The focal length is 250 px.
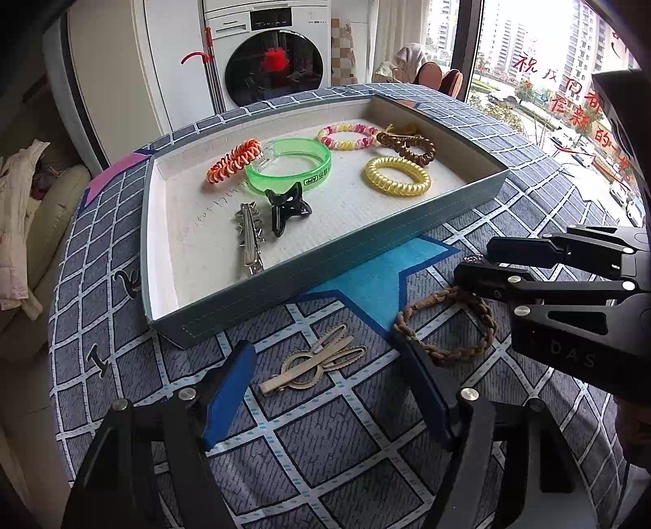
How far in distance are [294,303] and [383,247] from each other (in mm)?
62

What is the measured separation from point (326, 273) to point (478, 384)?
0.346ft

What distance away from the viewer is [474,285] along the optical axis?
129mm

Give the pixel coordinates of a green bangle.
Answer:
[289,165]

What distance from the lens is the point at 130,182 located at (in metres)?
0.236

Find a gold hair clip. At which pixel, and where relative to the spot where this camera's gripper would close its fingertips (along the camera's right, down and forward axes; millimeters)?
(315, 364), offset (-6, 7, -13)

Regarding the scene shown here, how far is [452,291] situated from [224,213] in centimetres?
17.2

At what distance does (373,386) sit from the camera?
11.3 cm

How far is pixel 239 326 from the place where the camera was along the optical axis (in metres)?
0.131

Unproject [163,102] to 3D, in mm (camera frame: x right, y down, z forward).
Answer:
(-770, -821, 765)

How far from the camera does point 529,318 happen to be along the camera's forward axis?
7.0 cm

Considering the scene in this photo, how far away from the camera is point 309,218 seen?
0.172 m

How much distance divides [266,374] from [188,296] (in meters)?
0.072

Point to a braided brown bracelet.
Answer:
(448, 326)

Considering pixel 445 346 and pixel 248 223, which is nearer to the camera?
pixel 445 346

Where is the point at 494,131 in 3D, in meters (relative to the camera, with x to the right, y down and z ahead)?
(0.299, -0.264, 0.319)

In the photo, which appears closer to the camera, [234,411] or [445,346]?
[234,411]

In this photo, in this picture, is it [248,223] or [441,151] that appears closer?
[248,223]

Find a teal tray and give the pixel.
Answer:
(366, 248)

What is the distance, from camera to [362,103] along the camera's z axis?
274 millimetres

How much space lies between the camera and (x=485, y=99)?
3065mm

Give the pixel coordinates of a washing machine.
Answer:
(269, 53)

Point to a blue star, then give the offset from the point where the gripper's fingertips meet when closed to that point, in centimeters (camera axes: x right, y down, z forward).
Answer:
(383,277), offset (3.3, -3.5, 1.7)
